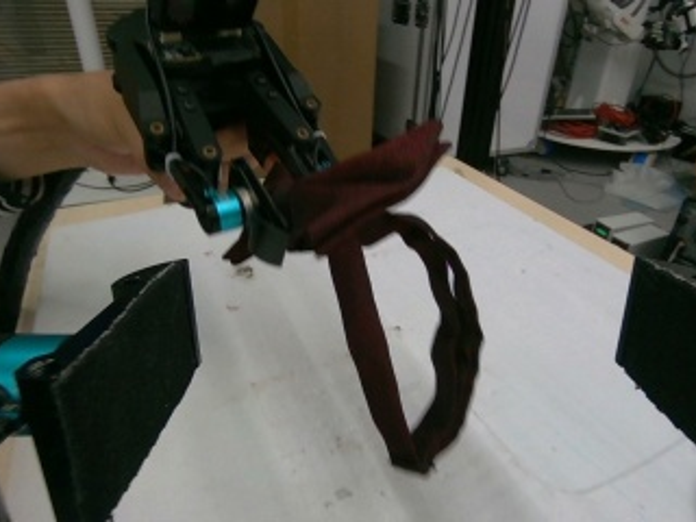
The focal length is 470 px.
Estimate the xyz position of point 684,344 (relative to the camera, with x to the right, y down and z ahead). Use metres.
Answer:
(0.057, 0.014, 0.078)

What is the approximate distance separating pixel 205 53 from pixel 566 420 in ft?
0.97

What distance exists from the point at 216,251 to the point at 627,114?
2936 mm

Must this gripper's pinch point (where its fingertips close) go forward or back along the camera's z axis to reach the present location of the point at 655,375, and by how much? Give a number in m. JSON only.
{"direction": "back", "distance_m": 0.028}

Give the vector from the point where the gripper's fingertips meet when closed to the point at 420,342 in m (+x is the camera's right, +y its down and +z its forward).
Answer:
(0.045, 0.056, 0.251)

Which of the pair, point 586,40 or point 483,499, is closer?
point 483,499

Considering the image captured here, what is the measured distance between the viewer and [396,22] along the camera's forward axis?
226.8 cm

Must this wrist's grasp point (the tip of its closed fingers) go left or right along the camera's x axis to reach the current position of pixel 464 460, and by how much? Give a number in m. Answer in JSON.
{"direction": "right", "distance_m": 0.057}

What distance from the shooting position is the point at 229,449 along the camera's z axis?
0.28m

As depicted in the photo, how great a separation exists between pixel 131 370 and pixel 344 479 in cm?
22.2

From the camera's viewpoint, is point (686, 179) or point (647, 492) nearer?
point (647, 492)

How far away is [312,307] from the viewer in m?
0.40

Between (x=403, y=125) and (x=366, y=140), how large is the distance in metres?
0.35

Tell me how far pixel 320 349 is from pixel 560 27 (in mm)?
2592

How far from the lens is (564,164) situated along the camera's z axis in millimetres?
2716

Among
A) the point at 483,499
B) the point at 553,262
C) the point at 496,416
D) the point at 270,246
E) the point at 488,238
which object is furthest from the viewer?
the point at 488,238

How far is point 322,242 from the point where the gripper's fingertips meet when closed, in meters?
0.03

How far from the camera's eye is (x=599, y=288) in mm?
429

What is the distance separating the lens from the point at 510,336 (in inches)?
14.62

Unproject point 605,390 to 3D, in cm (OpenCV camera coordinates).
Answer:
(17.8, 8.9, 32.2)

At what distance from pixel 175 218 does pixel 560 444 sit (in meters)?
0.45

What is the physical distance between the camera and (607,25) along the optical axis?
2470 mm

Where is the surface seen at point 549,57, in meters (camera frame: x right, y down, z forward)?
(1.038, -1.050, 2.403)

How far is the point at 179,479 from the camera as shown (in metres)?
0.26

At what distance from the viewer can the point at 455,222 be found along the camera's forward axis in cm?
54.1

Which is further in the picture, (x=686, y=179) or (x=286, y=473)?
(x=686, y=179)

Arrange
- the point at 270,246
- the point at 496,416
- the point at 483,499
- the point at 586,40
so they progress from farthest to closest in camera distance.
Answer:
the point at 586,40
the point at 496,416
the point at 483,499
the point at 270,246
